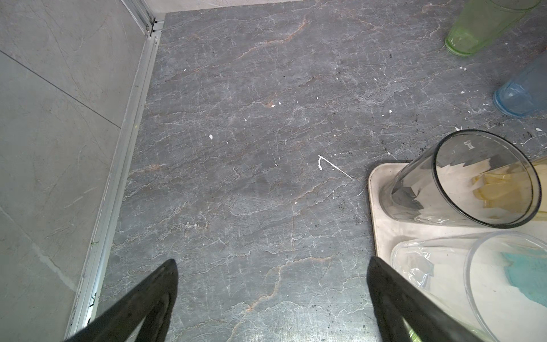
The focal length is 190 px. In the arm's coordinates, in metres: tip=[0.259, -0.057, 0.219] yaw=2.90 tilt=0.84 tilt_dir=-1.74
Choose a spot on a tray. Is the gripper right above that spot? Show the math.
Tray: pixel (382, 236)
Spot straight below the gripper: (283, 253)
Gap right in the picture ≈ 0.148 m
Gap up in the picture ≈ 0.019 m
Picture right, in the arm's axes = (cos(yaw), sin(yaw)) = (cos(2.90), sin(2.90)) = (-0.971, 0.239)
Picture up, in the arm's axes = (-sin(yaw), cos(yaw)) = (-0.239, -0.971)
Move = gap right × picture right + gap up × picture up = 0.148 × (-0.971, 0.239) + 0.019 × (-0.239, -0.971) = (-0.148, 0.017) m
Goal = tip + move = (0.259, -0.057) + (-0.148, 0.017) = (0.111, -0.040) m
Distance to move = √((-0.148)² + 0.017²) = 0.149 m
Lined up (within 0.02 m)? 0.149 ≥ 0.02, so no
